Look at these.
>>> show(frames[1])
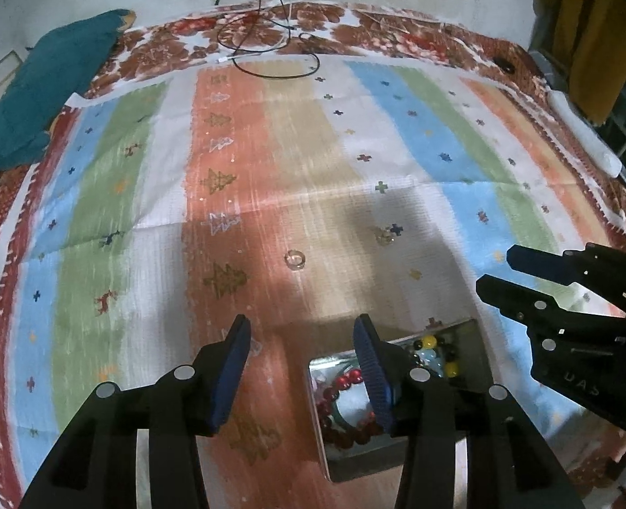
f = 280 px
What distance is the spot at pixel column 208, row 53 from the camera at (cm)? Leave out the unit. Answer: 49.2
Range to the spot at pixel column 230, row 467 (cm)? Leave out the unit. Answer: 16.8
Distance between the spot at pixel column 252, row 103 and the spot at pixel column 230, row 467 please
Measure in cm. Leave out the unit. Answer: 47.9
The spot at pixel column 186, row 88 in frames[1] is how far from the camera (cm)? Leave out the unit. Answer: 41.5
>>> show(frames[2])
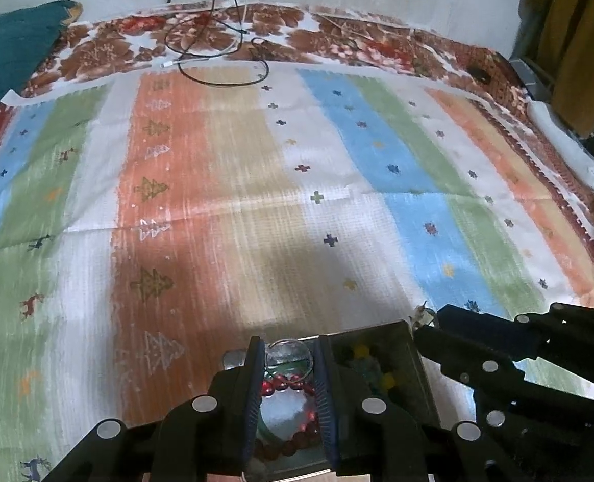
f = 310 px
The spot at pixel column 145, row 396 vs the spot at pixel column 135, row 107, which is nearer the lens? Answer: spot at pixel column 145, row 396
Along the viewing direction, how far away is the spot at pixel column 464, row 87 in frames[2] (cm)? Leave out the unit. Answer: 80.3
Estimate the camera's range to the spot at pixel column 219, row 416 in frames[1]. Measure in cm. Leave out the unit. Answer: 6.9
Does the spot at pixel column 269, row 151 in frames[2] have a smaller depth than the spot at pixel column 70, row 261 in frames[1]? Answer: No.
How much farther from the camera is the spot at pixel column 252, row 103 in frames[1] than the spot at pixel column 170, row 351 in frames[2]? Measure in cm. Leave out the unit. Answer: 16.2
